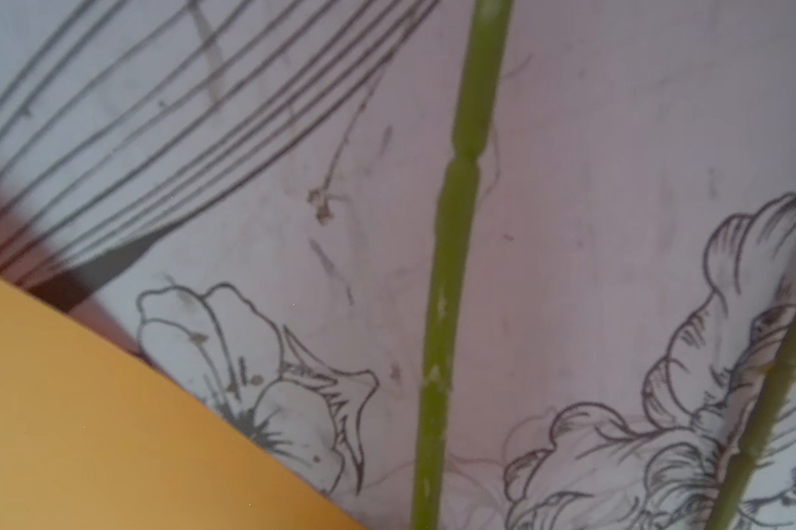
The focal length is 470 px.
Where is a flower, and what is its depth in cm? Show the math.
Location: (247, 368)
Edges: (153, 290), (360, 442)
Size in pixels = sqrt((360 - 153)^2 + (442 - 290)^2) = 257 px
Actual size ≈ 4.4 cm
Distance from the camera = focal length * actual size / size in pixels = 470 * 4.4 / 257 = 8.0 cm
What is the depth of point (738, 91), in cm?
8.1
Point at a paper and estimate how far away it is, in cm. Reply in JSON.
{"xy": [686, 111], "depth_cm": 8.1}
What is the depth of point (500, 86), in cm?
7.7
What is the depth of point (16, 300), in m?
0.077
